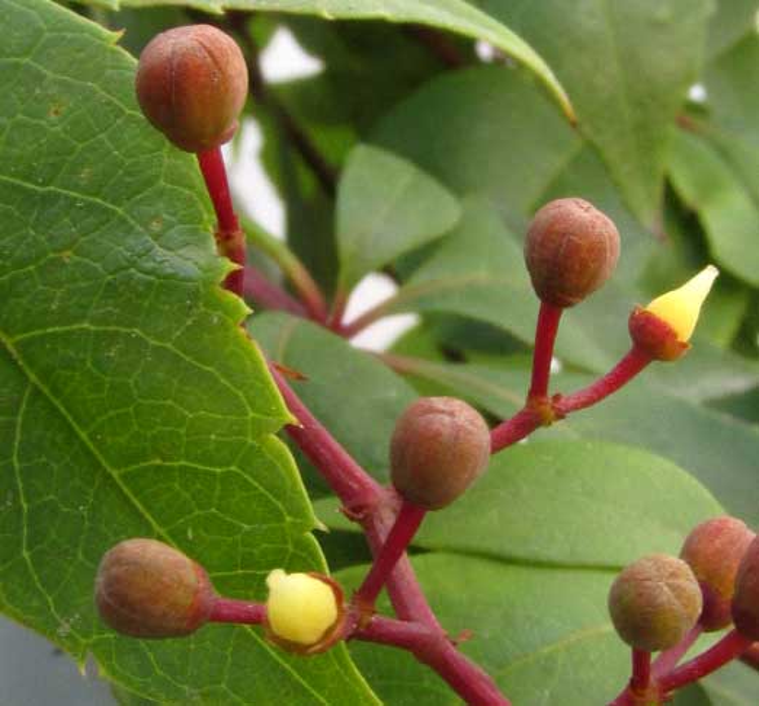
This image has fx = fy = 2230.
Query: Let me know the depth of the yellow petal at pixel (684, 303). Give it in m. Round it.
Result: 0.12 metres.
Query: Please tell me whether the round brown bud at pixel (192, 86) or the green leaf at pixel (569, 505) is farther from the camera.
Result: The green leaf.
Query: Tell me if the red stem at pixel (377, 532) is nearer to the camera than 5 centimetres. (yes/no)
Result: No.
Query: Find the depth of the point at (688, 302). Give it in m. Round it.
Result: 0.12 metres.
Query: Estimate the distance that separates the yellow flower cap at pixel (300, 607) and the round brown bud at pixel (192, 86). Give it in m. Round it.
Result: 0.03 metres.
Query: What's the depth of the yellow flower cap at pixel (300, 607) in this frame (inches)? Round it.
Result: 4 inches.
